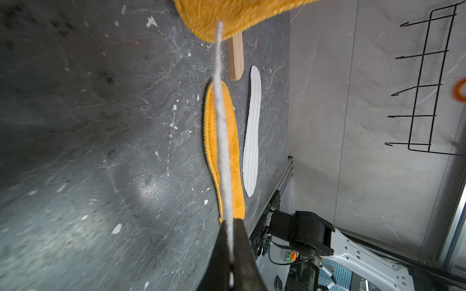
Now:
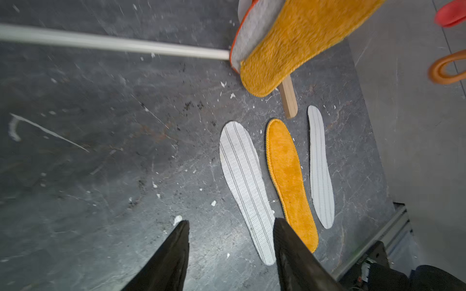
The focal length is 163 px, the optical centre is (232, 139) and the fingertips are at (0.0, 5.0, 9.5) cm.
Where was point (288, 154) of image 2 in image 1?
[229, 129]
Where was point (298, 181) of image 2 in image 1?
[235, 160]
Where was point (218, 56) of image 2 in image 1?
out of view
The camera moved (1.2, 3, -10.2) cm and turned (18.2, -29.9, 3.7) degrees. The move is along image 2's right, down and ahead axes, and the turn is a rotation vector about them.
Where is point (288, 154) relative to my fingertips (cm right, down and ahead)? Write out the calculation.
Match in image 1: (229, 129)
Lens distortion: small
With the camera's turn undone = (229, 129) rotated by (-18.2, 29.9, -3.7) degrees = (325, 182)
Disparity in x = 325 − 288 = 37 px
Pixels from centre = 325 − 232 = 93 px
Depth = (focal length × move right − pixels from centre × move ahead) / disparity = (163 × 1.2 − 93 × (-10.2)) / 37 = (195.6 − (-948.6)) / 37 = 1144.2 / 37 = 30.9 cm
Right of the camera ≈ 10.7 cm
Down from the camera ≈ 2.6 cm
From the fingertips = (right, down, depth) − fingertips = (10.7, 2.6, 30.9) − (0.0, 5.0, 9.5) = (10.7, -2.4, 21.4) cm
If I closed now, would that point be between the fingertips? no
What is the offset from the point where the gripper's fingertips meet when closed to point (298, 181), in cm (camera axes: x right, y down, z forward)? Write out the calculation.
Match in image 1: (235, 160)
Lens distortion: small
With the camera's turn undone = (235, 160) rotated by (-18.2, 29.9, -3.7) degrees = (341, 224)
Disparity in x = 341 − 298 = 43 px
Pixels from centre = 341 − 232 = 109 px
Depth = (focal length × move right − pixels from centre × move ahead) / disparity = (163 × 1.2 − 109 × (-10.2)) / 43 = (195.6 − (-1111.8)) / 43 = 1307.4 / 43 = 30.4 cm
Right of the camera ≈ 12.4 cm
Down from the camera ≈ 7.4 cm
From the fingertips = (right, down, depth) − fingertips = (12.4, 7.4, 30.4) − (0.0, 5.0, 9.5) = (12.4, 2.4, 20.9) cm
If I closed now, would that point be between the fingertips? no
